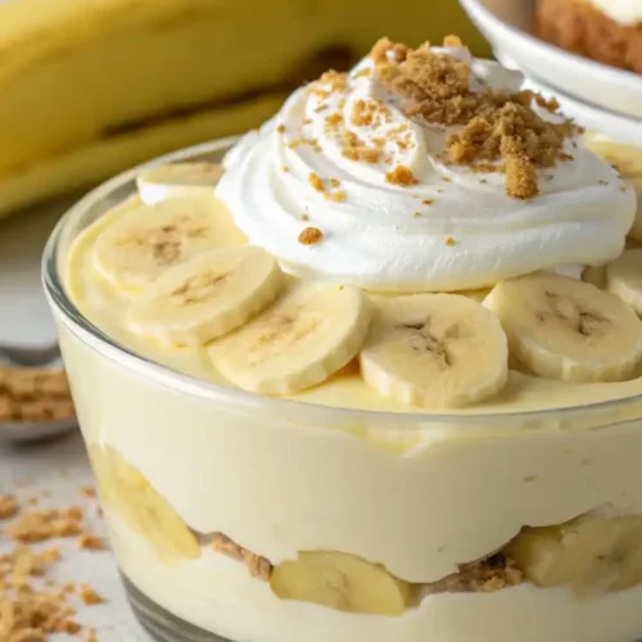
Q1. what length is the banana slice at (x=295, y=339)
Use metres.
A1. Somewhere around 0.031m.

Q2. Along its longest axis, how long is the whipped cream swirl? Use metres.
A2. Roughly 0.084m.

Q3. Range to the whipped cream swirl? Use metres.
A3. It's about 0.358m away.

